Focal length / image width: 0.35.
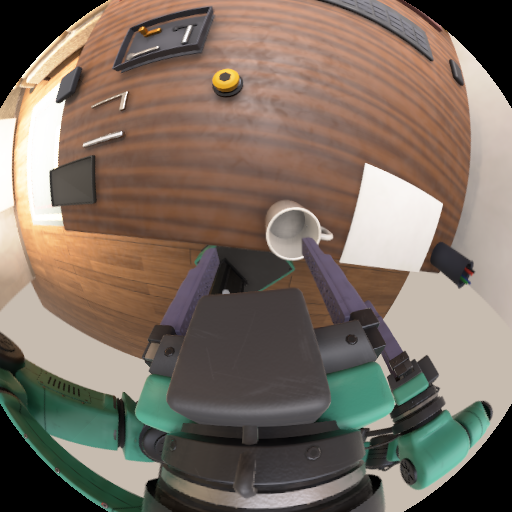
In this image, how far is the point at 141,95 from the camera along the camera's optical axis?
21.8cm

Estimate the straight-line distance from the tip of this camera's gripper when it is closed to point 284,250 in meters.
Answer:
0.157

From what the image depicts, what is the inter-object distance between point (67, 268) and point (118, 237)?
1268 mm

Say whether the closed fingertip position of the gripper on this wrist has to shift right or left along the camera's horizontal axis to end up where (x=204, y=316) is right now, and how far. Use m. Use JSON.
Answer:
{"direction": "left", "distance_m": 0.017}

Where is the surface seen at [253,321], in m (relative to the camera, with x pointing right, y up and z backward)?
(-0.001, -0.015, -0.040)

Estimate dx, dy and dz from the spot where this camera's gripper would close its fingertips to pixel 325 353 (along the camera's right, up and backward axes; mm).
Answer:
(20, -37, 119)

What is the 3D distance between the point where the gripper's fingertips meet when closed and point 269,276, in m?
0.852

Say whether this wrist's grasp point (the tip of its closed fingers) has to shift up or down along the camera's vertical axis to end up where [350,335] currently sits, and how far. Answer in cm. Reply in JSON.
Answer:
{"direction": "down", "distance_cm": 3.4}

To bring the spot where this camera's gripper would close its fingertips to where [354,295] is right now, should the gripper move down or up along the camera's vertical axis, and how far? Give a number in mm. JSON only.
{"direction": "down", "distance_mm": 26}

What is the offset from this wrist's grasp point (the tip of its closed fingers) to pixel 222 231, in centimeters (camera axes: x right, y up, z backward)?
(-7.4, 4.6, -20.0)

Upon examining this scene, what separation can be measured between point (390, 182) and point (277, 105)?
29.7 centimetres

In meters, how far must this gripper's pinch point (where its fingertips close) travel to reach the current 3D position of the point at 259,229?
0.204

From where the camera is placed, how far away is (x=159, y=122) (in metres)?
0.257

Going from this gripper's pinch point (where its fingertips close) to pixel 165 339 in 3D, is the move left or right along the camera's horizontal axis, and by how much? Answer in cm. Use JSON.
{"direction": "left", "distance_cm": 4.1}

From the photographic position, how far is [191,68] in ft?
0.659

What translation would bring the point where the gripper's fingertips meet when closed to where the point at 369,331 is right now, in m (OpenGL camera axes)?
(0.047, -0.039, 0.106)

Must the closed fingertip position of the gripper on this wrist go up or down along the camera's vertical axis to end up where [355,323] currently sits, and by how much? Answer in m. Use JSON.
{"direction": "down", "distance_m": 0.031}

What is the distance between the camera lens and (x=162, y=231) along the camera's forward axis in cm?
36.7

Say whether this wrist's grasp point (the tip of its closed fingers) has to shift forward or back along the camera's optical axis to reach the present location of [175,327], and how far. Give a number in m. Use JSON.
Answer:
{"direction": "back", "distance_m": 0.088}

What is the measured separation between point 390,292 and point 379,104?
1731 millimetres
